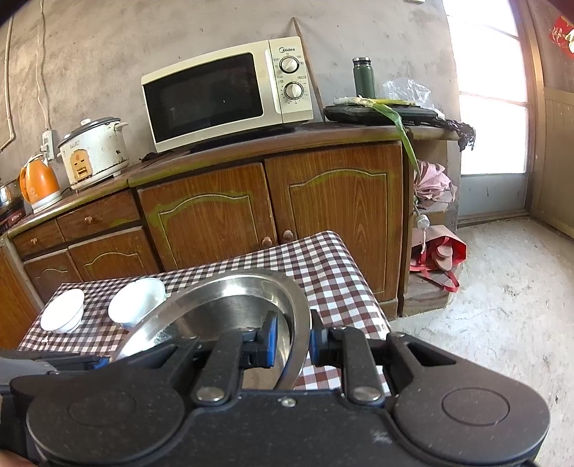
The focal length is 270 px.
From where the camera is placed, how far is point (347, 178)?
663 mm

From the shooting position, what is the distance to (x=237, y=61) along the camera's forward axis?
560 millimetres

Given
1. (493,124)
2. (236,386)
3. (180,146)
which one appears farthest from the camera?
(493,124)

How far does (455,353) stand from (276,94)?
979 millimetres

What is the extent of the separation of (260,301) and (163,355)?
0.340 ft

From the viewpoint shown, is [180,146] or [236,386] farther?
[180,146]

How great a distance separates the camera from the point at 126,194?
0.658 meters

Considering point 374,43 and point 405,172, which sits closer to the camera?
point 405,172

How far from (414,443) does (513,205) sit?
2.156m

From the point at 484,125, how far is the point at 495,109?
154mm

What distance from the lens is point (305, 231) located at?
73.2 cm

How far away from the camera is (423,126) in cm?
62.3

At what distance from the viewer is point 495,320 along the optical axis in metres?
0.794

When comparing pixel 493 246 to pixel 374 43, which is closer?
pixel 374 43

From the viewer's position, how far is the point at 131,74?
0.845 metres

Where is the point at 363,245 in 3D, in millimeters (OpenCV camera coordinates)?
(220, -18, 762)

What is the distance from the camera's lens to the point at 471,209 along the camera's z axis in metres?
1.429

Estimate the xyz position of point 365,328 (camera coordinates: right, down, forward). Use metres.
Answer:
(0.119, 0.118, 0.388)

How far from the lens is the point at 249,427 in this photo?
46mm

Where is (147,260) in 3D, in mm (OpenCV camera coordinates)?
(-446, 28, 769)

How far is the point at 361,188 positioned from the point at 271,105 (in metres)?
0.324

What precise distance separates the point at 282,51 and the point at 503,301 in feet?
4.035

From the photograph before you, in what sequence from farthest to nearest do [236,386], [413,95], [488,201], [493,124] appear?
[488,201]
[493,124]
[413,95]
[236,386]
